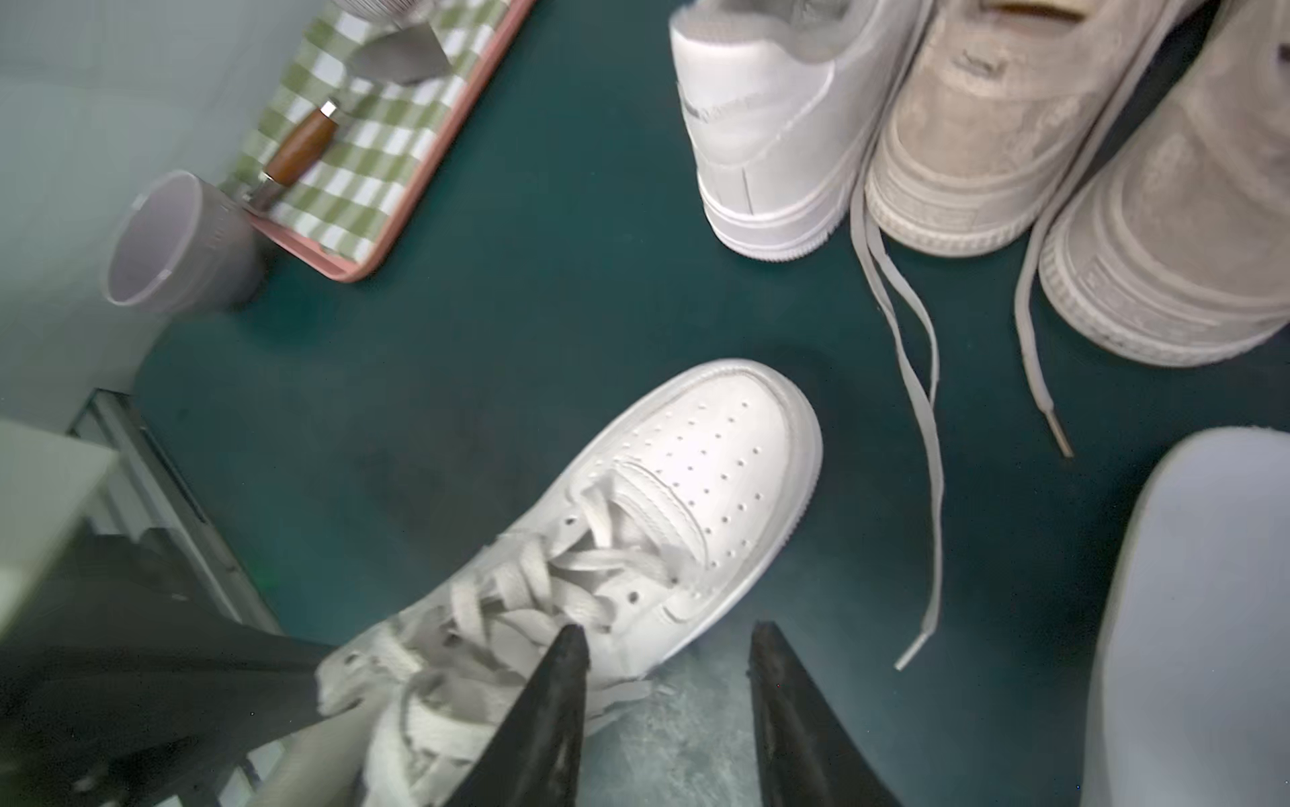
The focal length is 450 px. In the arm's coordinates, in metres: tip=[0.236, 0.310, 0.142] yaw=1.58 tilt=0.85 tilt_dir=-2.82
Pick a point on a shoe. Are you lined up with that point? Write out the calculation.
Shoe: at (660, 525)
Where the gripper would land if lowered vertically: (745, 608)
Error right in the image ≈ -0.019 m
Error up in the image ≈ 0.030 m
Image right, in the arm's axes = (cos(yaw), sin(yaw)) = (cos(1.58), sin(1.58)) = (-0.009, 1.000)
Image up, in the arm's axes = (-sin(yaw), cos(yaw)) = (-1.000, -0.009)
Move = error right · image right + error up · image up = -0.019 · (-0.009, 1.000) + 0.030 · (-1.000, -0.009) = (-0.030, -0.019) m
New position = tip + move = (0.236, 0.310) + (-0.030, -0.019) = (0.206, 0.291) m
Length of the move = √((-0.030)² + (-0.019)²) = 0.036 m
Lined up (within 0.02 m)? 0.036 ≥ 0.02, so no
